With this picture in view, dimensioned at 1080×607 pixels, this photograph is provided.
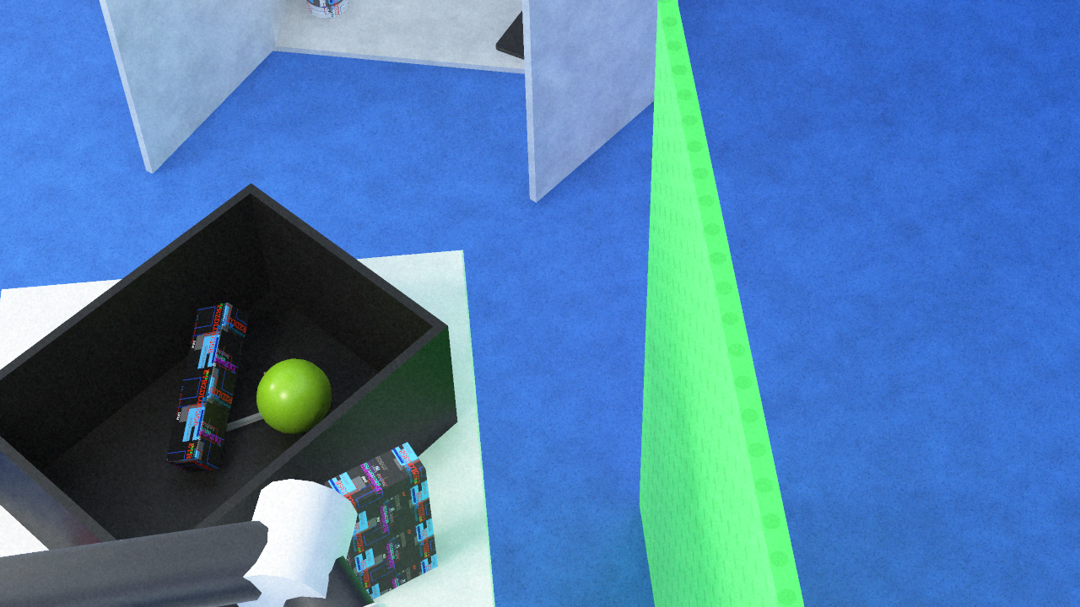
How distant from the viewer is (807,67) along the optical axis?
321.0 centimetres

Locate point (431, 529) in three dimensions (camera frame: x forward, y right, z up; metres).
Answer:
(1.838, -0.108, -0.226)

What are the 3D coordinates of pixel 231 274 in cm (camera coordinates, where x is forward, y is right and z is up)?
(205.1, -34.4, 3.2)

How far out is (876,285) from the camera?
2.898 m

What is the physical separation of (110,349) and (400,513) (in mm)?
395

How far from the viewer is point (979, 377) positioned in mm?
2781

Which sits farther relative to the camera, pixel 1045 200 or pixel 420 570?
pixel 1045 200

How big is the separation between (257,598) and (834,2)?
2196mm

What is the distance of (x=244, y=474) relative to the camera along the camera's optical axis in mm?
1968

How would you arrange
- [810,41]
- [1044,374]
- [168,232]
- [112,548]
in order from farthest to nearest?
[810,41] → [168,232] → [1044,374] → [112,548]

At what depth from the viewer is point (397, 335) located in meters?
1.954

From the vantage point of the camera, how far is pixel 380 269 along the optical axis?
214.8 cm

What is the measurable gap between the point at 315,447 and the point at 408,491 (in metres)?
0.108

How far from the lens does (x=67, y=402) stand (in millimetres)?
1949

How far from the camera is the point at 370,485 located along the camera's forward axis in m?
1.743

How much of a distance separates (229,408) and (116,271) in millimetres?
1049

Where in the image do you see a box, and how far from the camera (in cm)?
(207, 388), 195.5 cm

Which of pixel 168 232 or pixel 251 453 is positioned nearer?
pixel 251 453
